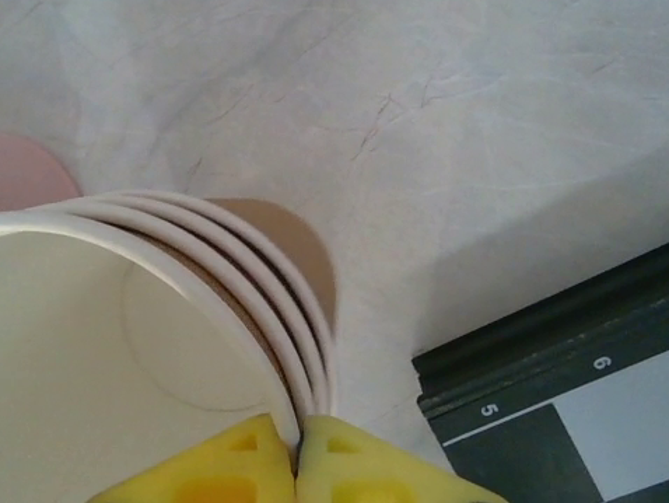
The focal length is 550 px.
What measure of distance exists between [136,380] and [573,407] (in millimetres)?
144

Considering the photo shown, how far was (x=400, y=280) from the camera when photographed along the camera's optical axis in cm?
23.2

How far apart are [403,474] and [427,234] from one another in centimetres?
16.3

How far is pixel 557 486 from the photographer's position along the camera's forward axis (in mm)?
199

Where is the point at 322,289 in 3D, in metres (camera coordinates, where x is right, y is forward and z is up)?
(-0.005, 0.235, -0.016)

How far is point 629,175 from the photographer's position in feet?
0.716

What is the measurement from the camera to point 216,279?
9.0 centimetres

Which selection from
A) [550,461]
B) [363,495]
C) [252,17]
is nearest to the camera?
[363,495]

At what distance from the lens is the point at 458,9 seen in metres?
0.212

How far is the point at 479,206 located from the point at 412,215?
2.6cm

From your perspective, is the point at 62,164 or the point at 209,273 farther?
the point at 62,164

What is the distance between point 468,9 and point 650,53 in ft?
0.223

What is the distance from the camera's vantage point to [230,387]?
0.568 ft

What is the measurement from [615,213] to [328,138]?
0.377 ft

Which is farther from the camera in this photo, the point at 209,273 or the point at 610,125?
the point at 610,125

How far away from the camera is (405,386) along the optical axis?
0.240 meters

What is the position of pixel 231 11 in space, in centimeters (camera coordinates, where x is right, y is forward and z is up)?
(-4.2, 21.9, 9.8)

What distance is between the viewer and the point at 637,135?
216mm

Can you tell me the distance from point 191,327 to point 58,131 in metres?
0.125

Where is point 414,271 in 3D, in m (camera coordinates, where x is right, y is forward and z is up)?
(0.033, 0.231, -0.008)

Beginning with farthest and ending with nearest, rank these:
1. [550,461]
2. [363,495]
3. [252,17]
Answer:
[252,17] > [550,461] > [363,495]

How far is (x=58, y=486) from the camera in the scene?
5.13 inches
